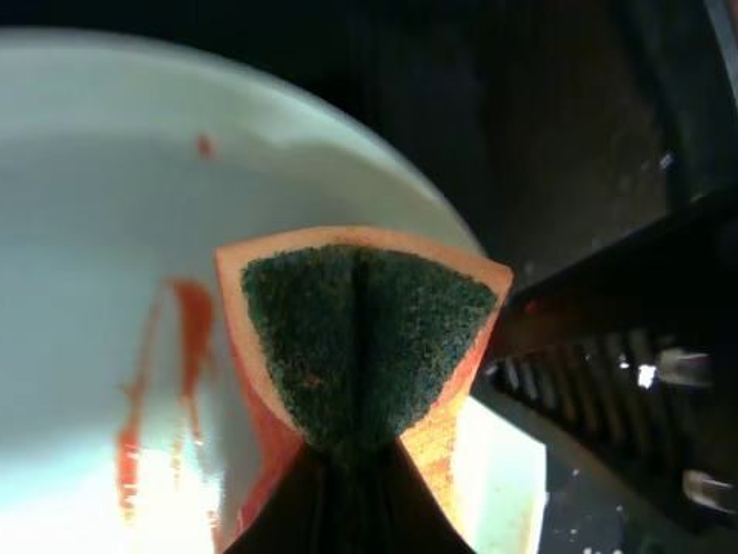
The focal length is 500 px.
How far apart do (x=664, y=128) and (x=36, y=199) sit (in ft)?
0.666

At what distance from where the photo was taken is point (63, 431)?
0.114m

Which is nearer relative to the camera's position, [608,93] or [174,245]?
[174,245]

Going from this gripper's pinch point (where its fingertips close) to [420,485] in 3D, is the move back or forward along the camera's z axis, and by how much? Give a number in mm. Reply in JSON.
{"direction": "back", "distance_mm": 26}

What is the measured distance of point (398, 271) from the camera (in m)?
0.092

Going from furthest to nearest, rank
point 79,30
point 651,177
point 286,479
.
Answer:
1. point 651,177
2. point 79,30
3. point 286,479

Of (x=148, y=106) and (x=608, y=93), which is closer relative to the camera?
(x=148, y=106)

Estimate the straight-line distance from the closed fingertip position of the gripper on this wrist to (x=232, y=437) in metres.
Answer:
0.039

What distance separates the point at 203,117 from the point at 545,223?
0.364ft

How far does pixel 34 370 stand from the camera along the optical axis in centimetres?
11.1

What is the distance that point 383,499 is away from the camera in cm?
6.6

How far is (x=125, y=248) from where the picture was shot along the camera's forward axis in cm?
11.4

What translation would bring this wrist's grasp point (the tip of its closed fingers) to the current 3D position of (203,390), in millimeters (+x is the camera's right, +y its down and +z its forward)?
(-36, -6, 25)

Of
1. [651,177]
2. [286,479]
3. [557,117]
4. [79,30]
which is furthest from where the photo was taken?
[651,177]

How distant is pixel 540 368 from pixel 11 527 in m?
0.124

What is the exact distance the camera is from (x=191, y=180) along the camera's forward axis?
11.7 centimetres

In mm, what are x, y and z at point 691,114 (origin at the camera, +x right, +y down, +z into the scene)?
(122, -62, 193)

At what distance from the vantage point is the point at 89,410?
0.116 metres

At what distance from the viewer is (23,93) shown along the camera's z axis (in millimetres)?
98

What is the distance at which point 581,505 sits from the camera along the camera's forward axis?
18.2cm

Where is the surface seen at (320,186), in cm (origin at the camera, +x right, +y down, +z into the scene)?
(-1.3, -2.4, 13.3)

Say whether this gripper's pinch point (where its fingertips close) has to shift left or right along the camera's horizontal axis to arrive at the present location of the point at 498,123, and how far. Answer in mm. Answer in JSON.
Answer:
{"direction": "right", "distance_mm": 44}

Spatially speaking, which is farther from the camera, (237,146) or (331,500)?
(237,146)

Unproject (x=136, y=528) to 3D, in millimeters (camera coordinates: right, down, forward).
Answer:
(-56, 61, 117)

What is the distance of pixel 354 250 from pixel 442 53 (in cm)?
8.3

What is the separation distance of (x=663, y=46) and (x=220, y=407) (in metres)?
0.194
